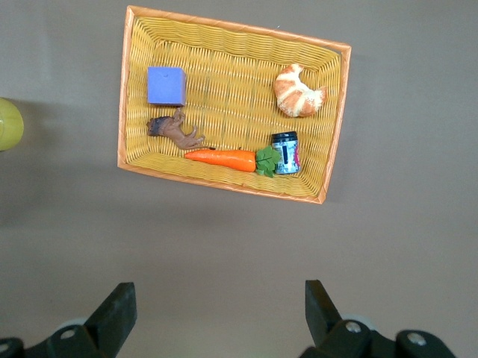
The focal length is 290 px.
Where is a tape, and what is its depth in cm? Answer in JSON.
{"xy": [9, 124], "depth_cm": 55.5}
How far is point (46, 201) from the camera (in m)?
0.61
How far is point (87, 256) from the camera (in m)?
0.62
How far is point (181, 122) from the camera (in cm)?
56.0
